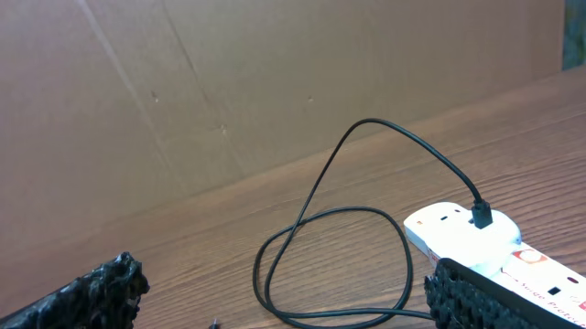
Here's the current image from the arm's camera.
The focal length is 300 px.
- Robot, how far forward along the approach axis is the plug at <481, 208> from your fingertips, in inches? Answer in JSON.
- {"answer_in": 5.2}
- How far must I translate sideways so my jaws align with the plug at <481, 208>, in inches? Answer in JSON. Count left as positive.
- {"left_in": -6.1}
